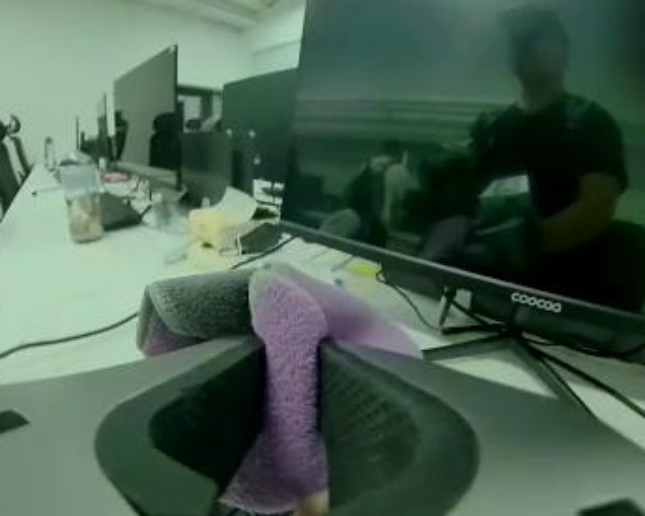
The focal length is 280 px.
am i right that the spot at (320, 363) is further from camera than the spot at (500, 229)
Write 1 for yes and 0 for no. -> 0
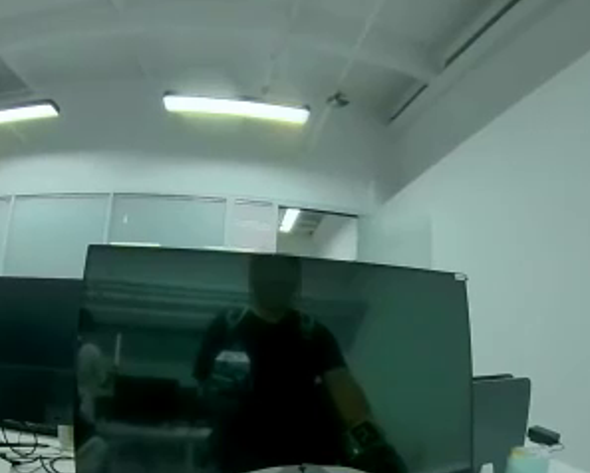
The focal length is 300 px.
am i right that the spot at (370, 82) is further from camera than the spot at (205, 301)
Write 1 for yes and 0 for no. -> 1
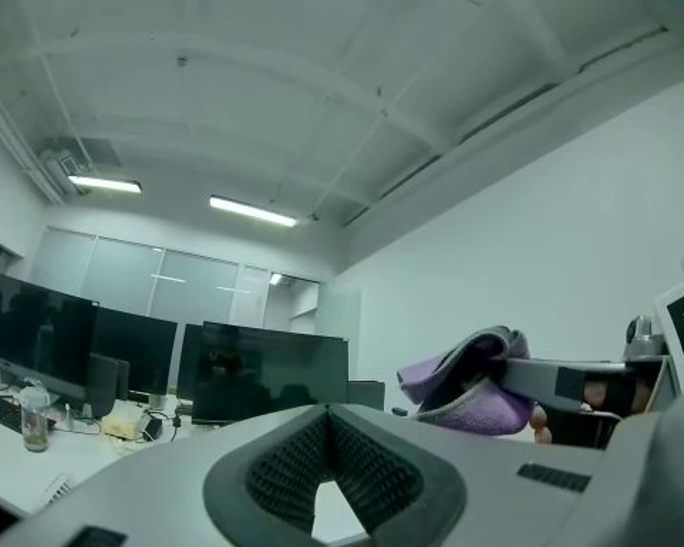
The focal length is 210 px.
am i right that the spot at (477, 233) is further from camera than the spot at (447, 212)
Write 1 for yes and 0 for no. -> 0
